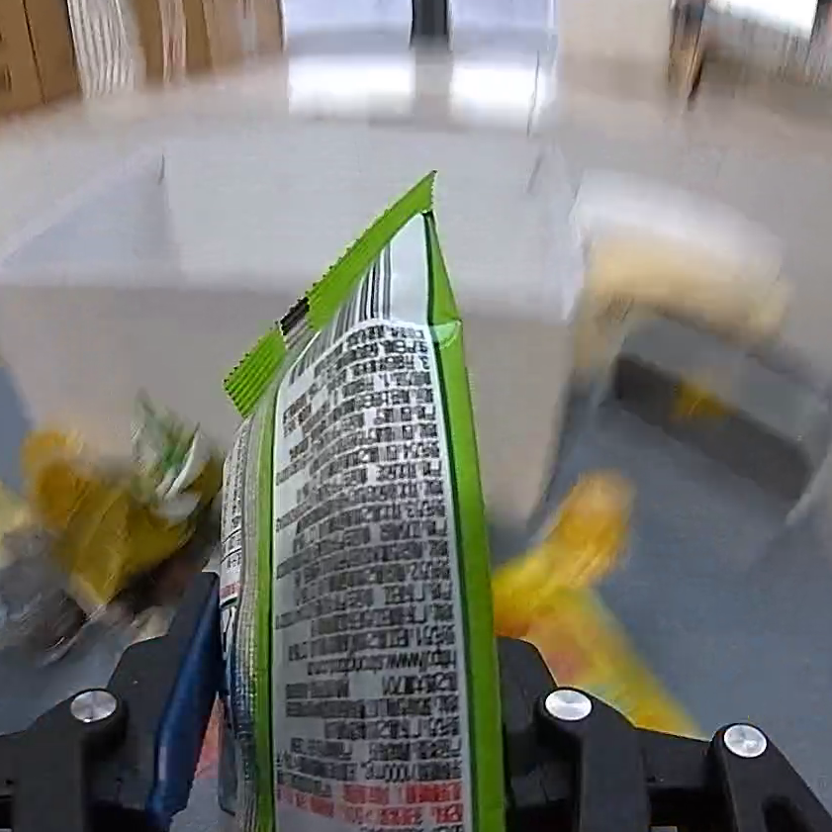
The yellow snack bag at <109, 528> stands 4 cm high.
